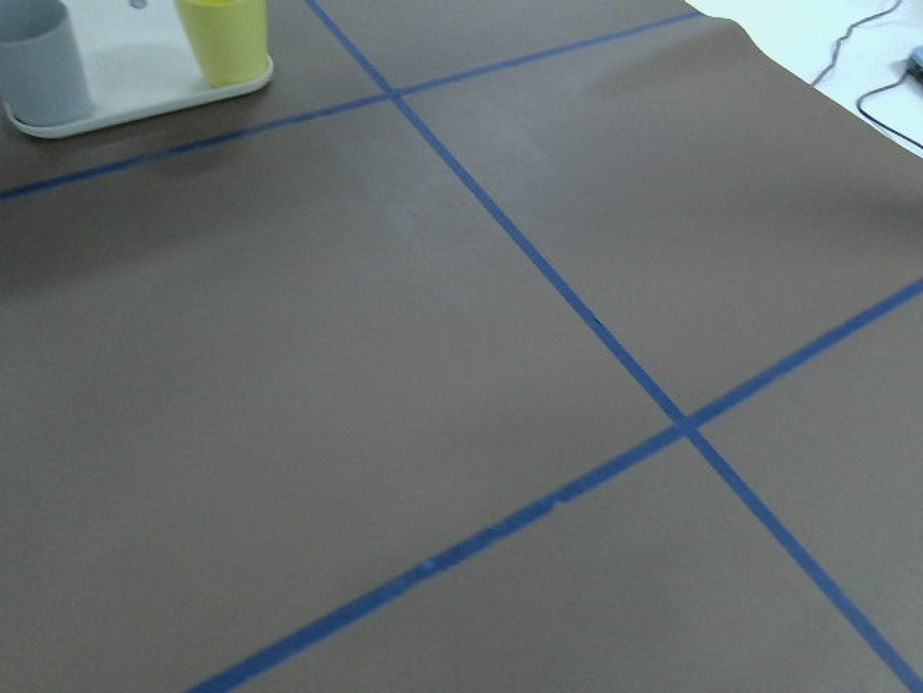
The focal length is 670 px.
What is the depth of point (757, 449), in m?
0.416
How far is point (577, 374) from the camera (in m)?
0.440
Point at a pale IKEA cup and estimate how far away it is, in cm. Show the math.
Pixel: (225, 29)
Endpoints: (190, 43), (265, 41)
Apparent size = √((265 − 190)² + (43 − 41)²) = 75 px
Physical size ≈ 6.2 cm
Depth = focal length × physical size ÷ apparent size = 670 × 6.2 ÷ 75 = 55.4 cm
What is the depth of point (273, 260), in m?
0.482
